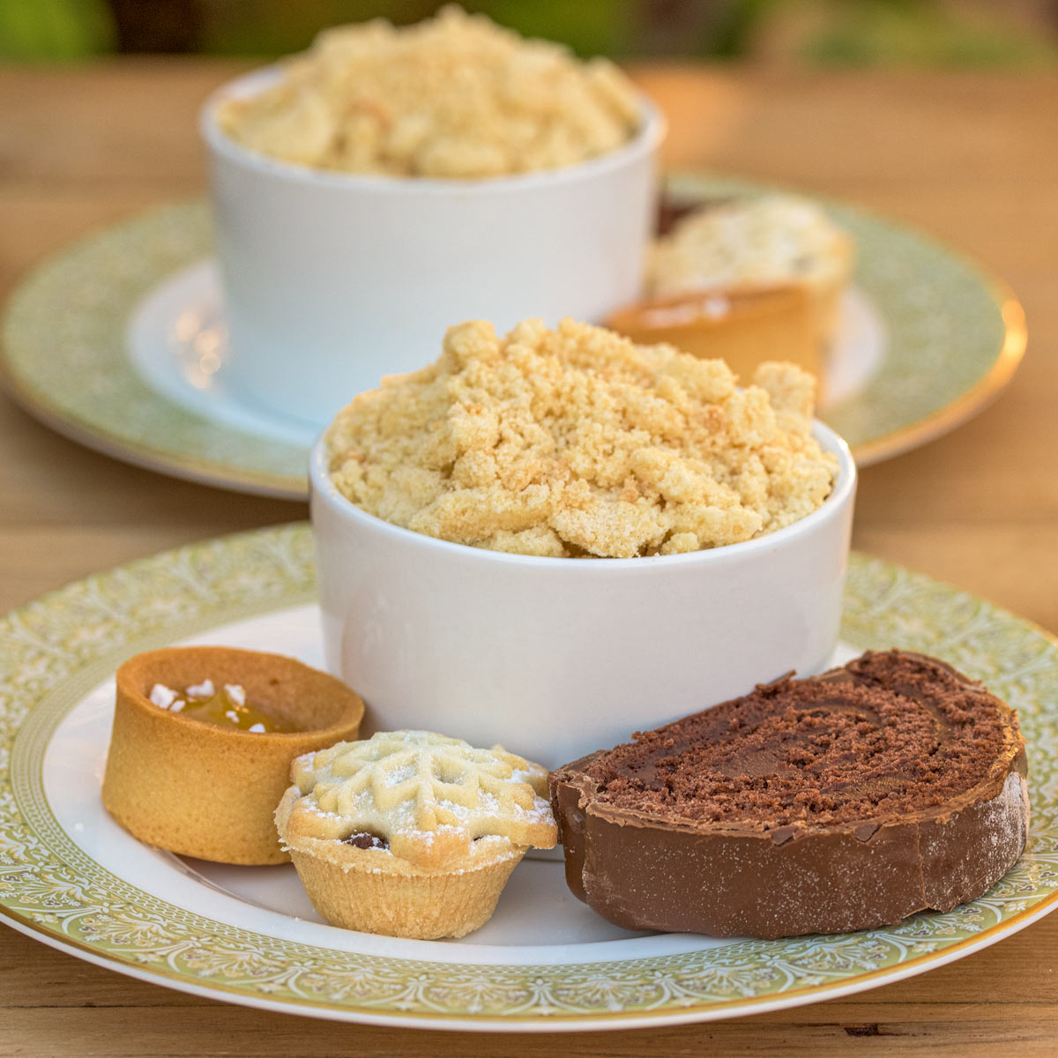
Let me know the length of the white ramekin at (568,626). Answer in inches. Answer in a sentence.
At full length, the white ramekin at (568,626) measures close to 3.5 inches.

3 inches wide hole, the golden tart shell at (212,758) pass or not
yes

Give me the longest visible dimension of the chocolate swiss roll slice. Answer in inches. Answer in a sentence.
The span of the chocolate swiss roll slice along its longest direction is 2.9 inches.

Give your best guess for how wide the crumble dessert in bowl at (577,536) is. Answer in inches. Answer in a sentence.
A gripper closing on the crumble dessert in bowl at (577,536) needs an opening of about 3.6 inches.

